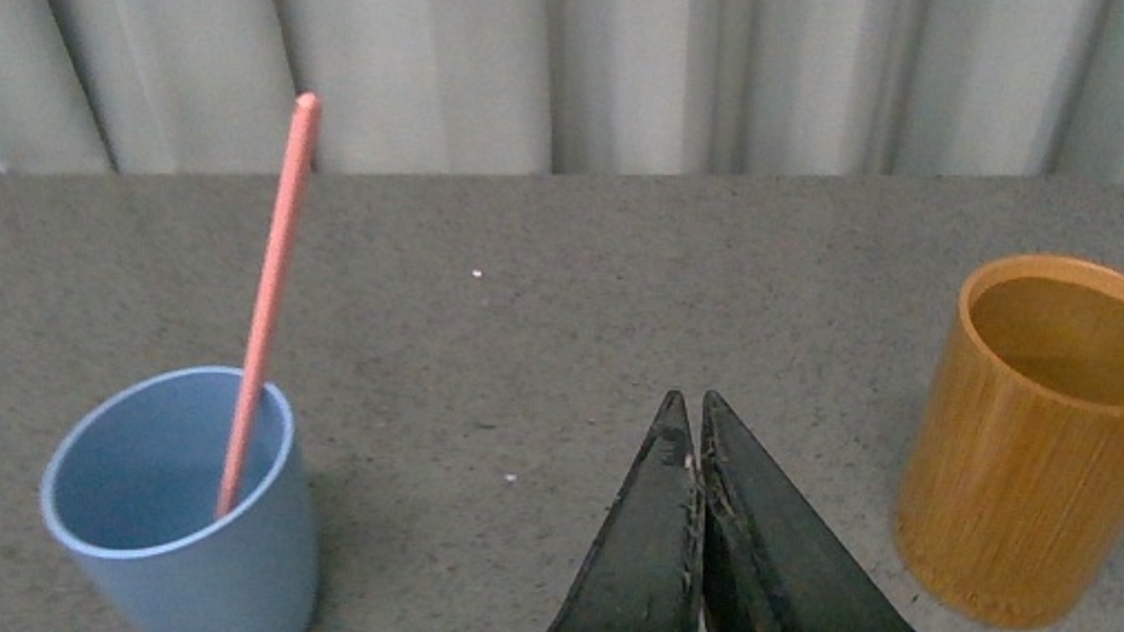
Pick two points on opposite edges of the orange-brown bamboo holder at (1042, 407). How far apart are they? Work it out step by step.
True size ≈ 14.8 cm
Endpoints: (933, 592), (1121, 275)
Apparent size = sqrt((1121 - 933)^2 + (592 - 275)^2) = 369 px
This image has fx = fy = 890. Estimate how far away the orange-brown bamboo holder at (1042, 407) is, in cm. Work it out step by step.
Depth = focal length * true size / apparent size = 890 * 14.8 / 369 = 35.7 cm
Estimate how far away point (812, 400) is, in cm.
45.1
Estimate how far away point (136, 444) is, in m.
0.32
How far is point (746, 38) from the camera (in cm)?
60.7
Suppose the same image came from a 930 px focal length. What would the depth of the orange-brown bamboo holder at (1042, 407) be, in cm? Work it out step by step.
Depth = focal length * true size / apparent size = 930 * 14.8 / 369 = 37.3 cm
